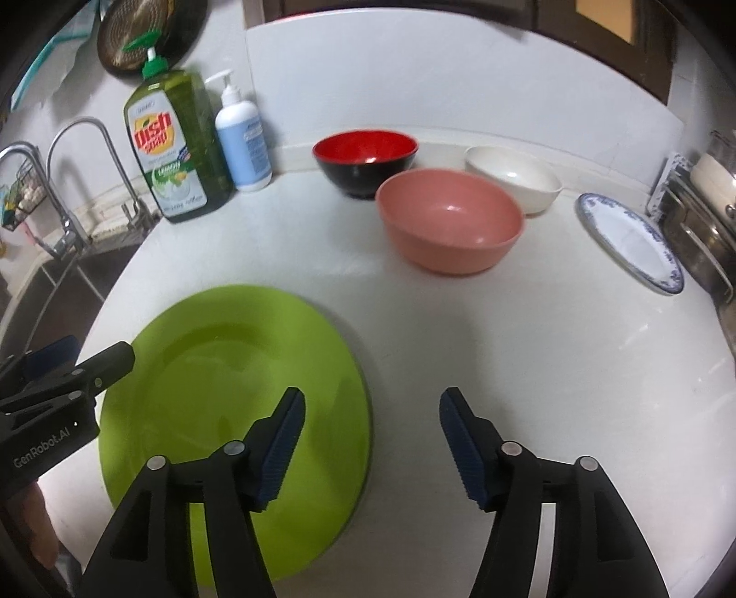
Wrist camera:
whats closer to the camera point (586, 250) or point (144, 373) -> Point (144, 373).
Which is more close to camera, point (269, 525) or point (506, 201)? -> Point (269, 525).
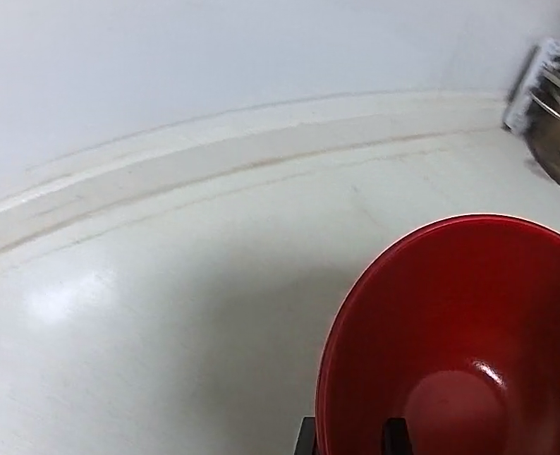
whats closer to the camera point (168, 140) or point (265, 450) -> Point (265, 450).
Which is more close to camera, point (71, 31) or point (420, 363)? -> Point (420, 363).
